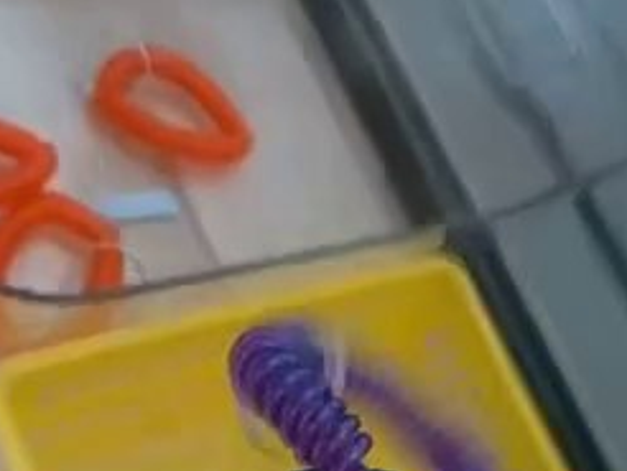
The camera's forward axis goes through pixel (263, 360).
Give the position of the red-orange keychain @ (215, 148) in the camera frame (x right, y down, z forward), in cm. Answer: [-1.8, -7.5, 29.0]
